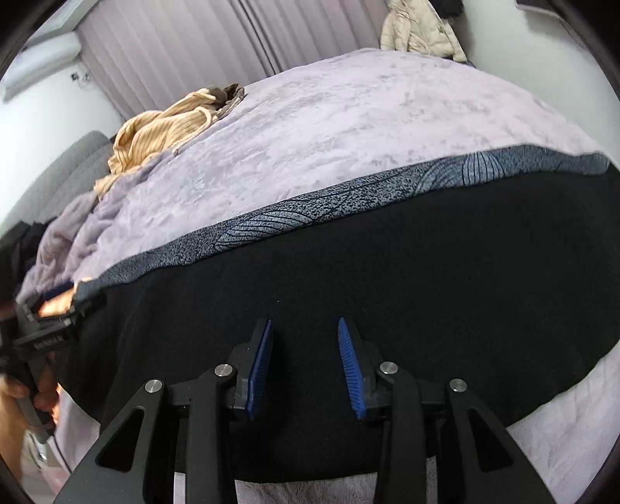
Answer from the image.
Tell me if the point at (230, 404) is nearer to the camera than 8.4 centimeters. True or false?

True

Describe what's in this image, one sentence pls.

A black garment with a patterned grey-blue band lies on a lilac bedspread in front of a gripper with blue-padded jaws, with another hand-held device at the left and more clothes further back on the bed.

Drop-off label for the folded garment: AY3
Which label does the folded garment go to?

AY3

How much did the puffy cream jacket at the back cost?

Can't tell from the photo.

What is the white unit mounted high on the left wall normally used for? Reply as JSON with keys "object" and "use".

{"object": "air conditioner", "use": "cooling or heating the room"}

